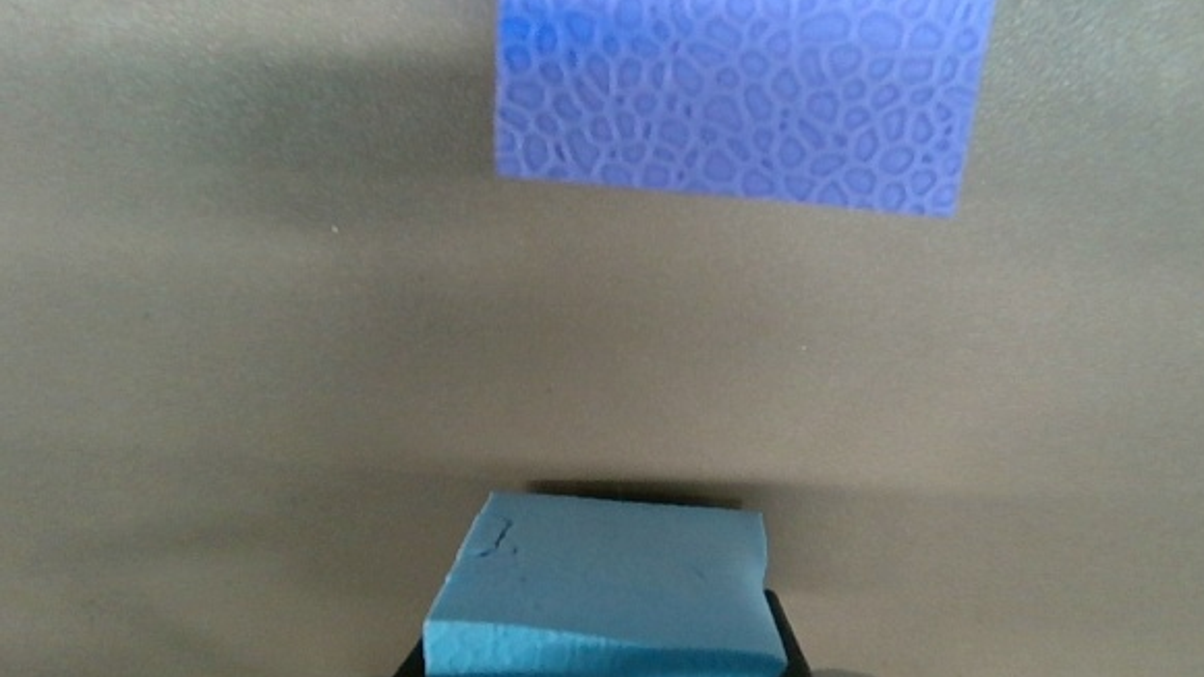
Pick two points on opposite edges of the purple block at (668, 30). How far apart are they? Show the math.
Physical size: about 5.8 cm
Edges: (496, 28), (987, 35)
Size in pixels = sqrt((987 - 496)^2 + (35 - 28)^2) = 491 px
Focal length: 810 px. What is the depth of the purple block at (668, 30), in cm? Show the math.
Distance from the camera = focal length * physical size / size in pixels = 810 * 5.8 / 491 = 9.6 cm
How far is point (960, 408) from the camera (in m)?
0.165
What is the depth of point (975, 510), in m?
0.173
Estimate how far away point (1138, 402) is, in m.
0.164
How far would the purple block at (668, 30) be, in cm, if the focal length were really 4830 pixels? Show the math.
Distance from the camera = focal length * physical size / size in pixels = 4830 * 5.8 / 491 = 57.1 cm
